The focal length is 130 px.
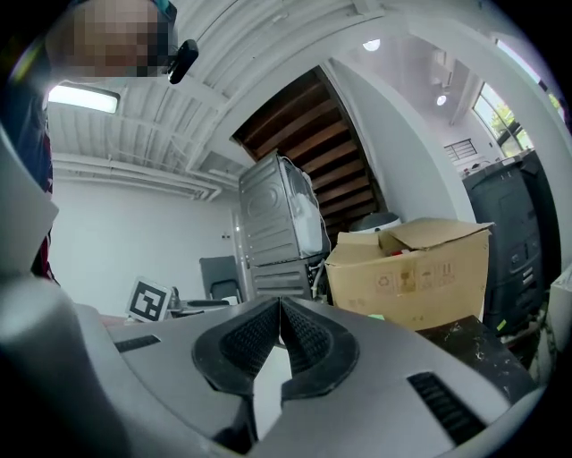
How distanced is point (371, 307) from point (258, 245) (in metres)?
0.82

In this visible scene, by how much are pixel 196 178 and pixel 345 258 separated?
7.516 ft

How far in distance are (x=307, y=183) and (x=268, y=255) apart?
742mm

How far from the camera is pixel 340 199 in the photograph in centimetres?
212.9

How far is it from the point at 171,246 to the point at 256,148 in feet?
6.31

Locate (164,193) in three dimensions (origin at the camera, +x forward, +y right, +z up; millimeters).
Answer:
(1773, -2034, 582)

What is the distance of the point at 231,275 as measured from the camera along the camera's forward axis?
7.003ft

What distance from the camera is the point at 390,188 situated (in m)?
1.33

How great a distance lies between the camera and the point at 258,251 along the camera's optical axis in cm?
100.2

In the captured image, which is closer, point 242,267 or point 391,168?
point 391,168

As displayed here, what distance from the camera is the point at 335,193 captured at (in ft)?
6.48

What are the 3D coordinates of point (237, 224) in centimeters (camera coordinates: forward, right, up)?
(273.0, -102.8, 7.2)

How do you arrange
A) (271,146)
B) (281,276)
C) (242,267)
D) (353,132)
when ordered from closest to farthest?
(281,276) → (353,132) → (271,146) → (242,267)

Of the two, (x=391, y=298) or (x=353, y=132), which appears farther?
(x=353, y=132)

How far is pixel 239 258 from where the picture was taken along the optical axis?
2523 millimetres

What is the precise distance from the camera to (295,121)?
1.36 m

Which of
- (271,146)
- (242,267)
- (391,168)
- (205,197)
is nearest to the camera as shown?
(391,168)

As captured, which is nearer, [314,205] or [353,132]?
[314,205]

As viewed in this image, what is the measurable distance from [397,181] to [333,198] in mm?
1046

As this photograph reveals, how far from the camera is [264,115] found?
52.87 inches

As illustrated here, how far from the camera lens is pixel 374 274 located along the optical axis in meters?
0.34

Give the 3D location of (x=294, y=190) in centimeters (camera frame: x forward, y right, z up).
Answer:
(97.1, 6.0, 28.2)

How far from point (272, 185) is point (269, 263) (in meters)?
0.57
